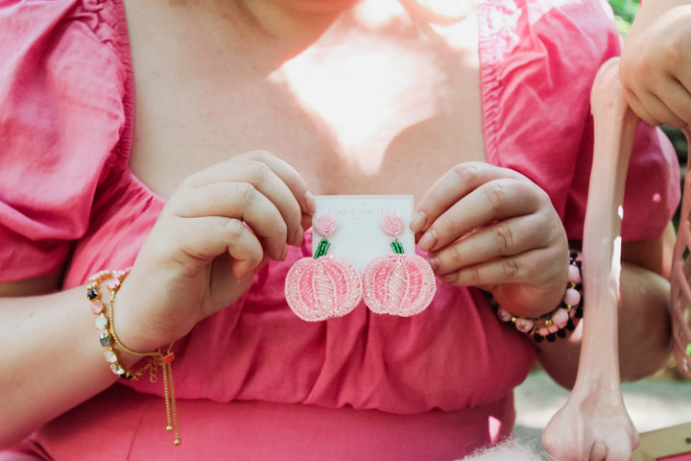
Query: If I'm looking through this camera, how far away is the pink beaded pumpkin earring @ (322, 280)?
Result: 518 millimeters.
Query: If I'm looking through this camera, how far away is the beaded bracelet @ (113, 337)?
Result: 528 millimeters.
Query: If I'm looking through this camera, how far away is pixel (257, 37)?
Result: 657 millimeters.
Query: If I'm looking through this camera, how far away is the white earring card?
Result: 527 millimeters.
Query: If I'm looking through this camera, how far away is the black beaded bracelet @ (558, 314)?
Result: 580 millimeters.
